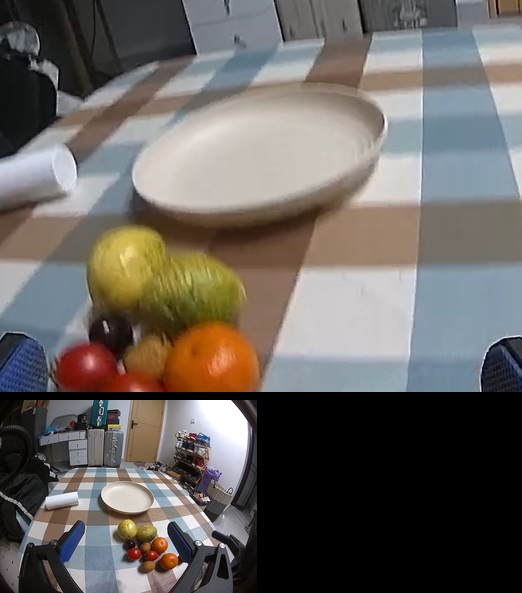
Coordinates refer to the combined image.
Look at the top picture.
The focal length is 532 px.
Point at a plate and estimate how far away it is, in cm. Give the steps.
Pixel: (360, 117)
Opposite edges: (133, 181), (385, 133)
Span in the image = √((385 - 133)² + (181 - 133)²) = 257 px
Real span ≈ 20.4 cm
Distance = focal length × real span / span in the image = 532 × 20.4 / 257 = 42.2 cm
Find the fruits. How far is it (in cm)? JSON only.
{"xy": [177, 363], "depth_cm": 22.5}
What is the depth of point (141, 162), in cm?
43.4
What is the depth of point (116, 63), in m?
2.89
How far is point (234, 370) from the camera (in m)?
0.22
